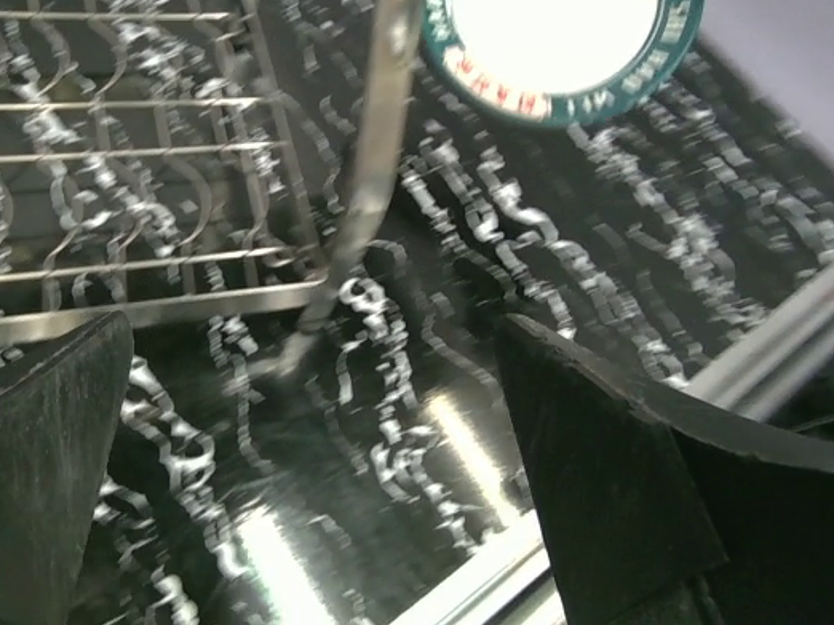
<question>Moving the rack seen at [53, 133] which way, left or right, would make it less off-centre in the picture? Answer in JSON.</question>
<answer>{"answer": "right"}</answer>
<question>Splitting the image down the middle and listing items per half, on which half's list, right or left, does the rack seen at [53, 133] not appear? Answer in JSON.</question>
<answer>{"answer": "right"}</answer>
